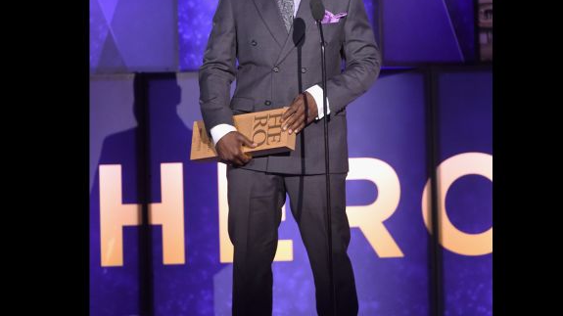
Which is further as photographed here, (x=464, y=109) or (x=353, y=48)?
(x=464, y=109)

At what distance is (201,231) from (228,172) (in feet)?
6.32

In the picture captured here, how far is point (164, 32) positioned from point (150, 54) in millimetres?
119

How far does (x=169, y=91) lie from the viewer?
10.9 m

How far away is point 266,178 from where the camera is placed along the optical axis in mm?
8839

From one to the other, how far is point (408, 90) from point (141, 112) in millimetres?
1271

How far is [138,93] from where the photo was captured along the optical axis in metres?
10.9

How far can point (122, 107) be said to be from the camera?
10844 millimetres

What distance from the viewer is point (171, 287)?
10756mm

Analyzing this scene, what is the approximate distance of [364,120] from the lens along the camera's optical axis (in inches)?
432

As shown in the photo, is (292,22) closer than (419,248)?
Yes

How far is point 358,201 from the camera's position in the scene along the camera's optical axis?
35.7 ft

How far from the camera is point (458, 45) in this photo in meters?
11.1

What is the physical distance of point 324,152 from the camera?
8743 millimetres

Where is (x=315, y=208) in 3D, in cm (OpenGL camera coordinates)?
(13, -19, -878)

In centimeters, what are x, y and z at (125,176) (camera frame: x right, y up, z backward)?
(-72, -9, -1078)

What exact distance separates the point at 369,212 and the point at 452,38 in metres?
0.93

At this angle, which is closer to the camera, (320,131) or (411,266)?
(320,131)

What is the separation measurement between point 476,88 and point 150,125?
61.6 inches

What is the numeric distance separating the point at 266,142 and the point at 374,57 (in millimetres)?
658

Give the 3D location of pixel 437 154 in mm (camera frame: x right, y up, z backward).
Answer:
(732, 18, -11014)
